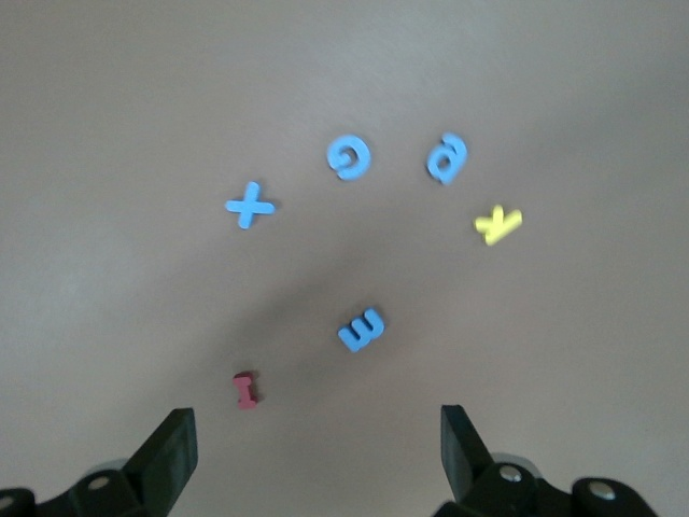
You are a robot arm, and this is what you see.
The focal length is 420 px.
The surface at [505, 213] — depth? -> 33.0cm
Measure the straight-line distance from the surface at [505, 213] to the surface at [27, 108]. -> 37.4cm
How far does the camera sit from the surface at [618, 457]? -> 38.9cm
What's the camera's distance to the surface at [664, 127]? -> 31.3cm
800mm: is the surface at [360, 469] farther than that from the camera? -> no
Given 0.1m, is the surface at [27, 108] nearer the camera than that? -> no
